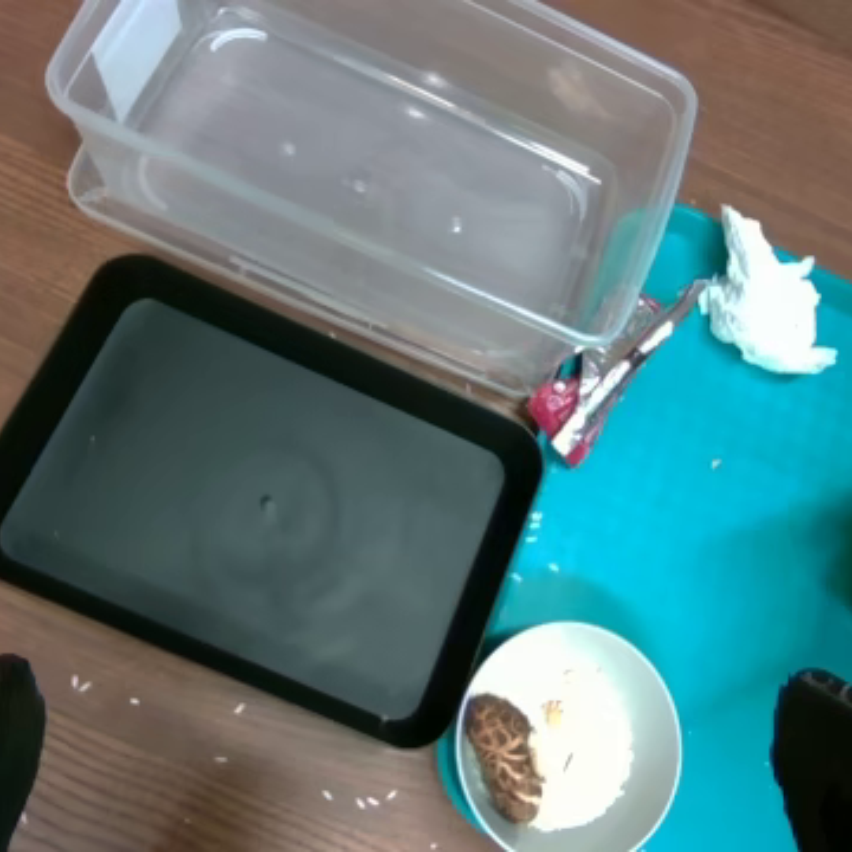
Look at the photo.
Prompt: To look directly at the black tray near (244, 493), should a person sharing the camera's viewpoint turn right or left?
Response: left

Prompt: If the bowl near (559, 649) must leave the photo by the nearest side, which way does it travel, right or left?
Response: right

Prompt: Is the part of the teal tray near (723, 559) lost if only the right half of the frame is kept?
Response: no

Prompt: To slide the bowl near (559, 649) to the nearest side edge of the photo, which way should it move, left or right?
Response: right

